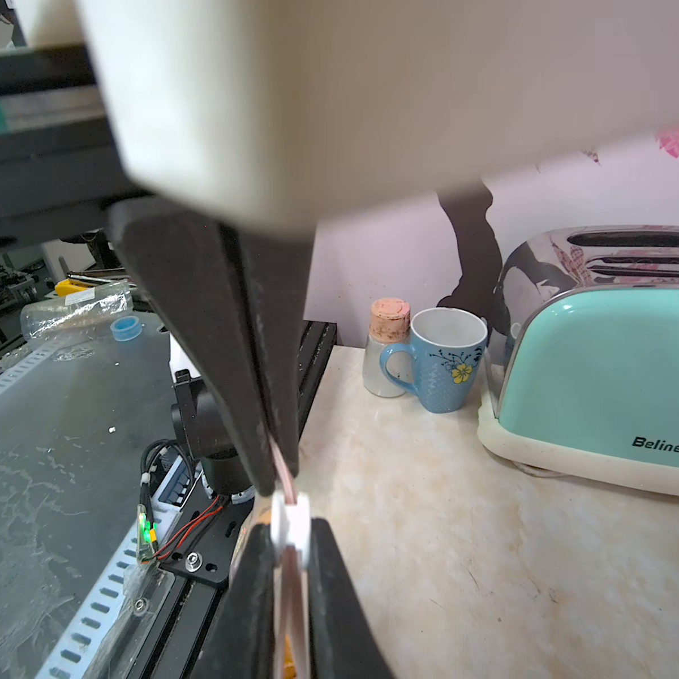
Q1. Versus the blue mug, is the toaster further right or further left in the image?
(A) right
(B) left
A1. A

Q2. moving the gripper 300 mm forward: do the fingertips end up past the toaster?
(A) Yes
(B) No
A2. A

